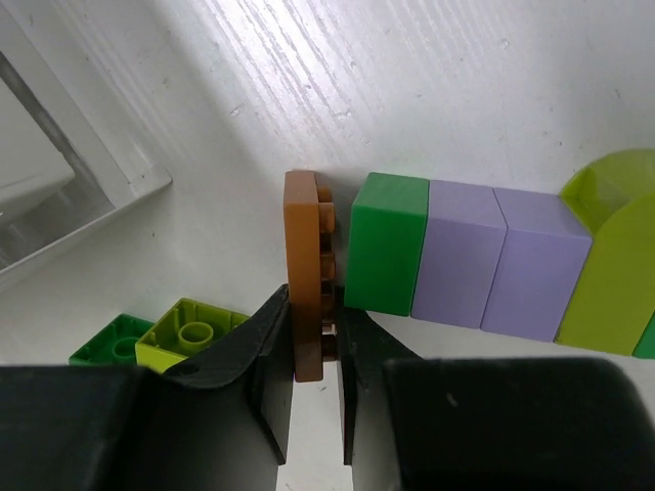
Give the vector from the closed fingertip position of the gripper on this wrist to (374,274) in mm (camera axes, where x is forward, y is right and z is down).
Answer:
(-39, 18, -10)

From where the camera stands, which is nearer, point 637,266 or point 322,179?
point 637,266

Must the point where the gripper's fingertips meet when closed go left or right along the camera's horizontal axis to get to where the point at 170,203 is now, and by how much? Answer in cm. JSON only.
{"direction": "left", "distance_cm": 5.5}

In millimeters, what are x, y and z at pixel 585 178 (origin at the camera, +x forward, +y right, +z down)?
(112, 72, -21)

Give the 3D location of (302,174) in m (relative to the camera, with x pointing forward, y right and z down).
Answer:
(0.131, -0.009, -0.025)

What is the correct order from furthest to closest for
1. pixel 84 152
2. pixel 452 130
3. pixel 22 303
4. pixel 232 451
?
1. pixel 22 303
2. pixel 84 152
3. pixel 452 130
4. pixel 232 451

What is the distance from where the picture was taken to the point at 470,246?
100 mm

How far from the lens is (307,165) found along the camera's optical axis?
0.13 metres

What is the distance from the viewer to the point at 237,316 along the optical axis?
16.7 cm

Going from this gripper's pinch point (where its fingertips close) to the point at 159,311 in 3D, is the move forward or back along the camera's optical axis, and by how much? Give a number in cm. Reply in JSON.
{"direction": "forward", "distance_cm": 2.9}

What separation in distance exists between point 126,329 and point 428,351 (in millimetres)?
131

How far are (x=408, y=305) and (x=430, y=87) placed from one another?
63mm

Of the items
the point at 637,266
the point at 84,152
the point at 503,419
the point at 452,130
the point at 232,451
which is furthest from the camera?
the point at 84,152

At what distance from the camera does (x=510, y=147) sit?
0.382ft

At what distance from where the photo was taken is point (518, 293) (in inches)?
4.06

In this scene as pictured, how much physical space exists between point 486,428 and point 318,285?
9.1 cm

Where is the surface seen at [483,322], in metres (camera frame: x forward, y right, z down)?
(0.110, 0.042, 0.020)

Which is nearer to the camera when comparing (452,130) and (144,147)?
(452,130)

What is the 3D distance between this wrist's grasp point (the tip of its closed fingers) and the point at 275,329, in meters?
0.05

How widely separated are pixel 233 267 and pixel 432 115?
3.63 inches

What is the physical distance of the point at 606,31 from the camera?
10.0cm

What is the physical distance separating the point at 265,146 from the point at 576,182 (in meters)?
0.10

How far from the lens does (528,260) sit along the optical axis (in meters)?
0.10

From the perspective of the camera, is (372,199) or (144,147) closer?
(372,199)

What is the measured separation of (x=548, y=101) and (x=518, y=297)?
55mm

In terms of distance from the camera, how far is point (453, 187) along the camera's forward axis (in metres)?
0.12

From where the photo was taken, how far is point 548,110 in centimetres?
11.0
